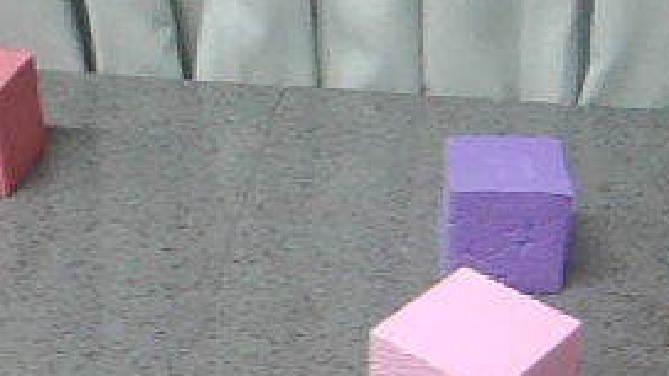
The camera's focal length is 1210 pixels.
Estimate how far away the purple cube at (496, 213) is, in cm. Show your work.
Actual size ≈ 6.1 cm
Opposite edges: (443, 211), (571, 216)
Apparent size = √((571 − 443)² + (216 − 211)²) = 128 px
Depth = focal length × actual size ÷ apparent size = 1210 × 6.1 ÷ 128 = 57.7 cm
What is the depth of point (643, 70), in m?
0.77
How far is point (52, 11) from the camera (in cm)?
77.5
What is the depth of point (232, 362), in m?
0.55
